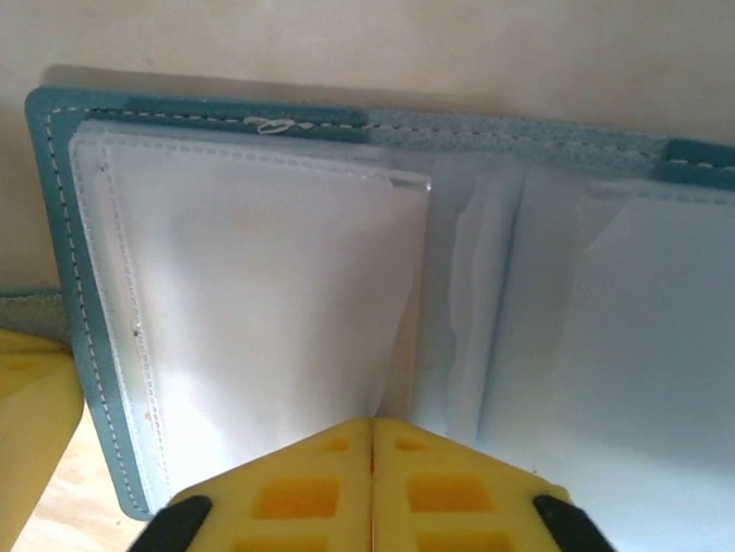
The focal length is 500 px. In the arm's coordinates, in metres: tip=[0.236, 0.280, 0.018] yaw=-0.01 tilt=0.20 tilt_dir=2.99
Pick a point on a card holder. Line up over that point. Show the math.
Card holder: pixel (62, 198)
Where the gripper would land: (378, 426)
Gap right in the picture ≈ -0.058 m
Gap up in the picture ≈ 0.042 m
Picture right, in the arm's axes = (cos(yaw), sin(yaw)) = (cos(-0.01), sin(-0.01)) = (1.000, -0.010)
Picture up, in the arm's axes = (-sin(yaw), cos(yaw)) = (0.010, 1.000)
Move = gap right × picture right + gap up × picture up = -0.058 × (1.000, -0.010) + 0.042 × (0.010, 1.000) = (-0.058, 0.043) m
Goal = tip + move = (0.236, 0.280) + (-0.058, 0.043) = (0.178, 0.323) m
Length of the move = √((-0.058)² + 0.043²) = 0.072 m
Lined up already (within 0.02 m)? 0.072 ≥ 0.02, so no
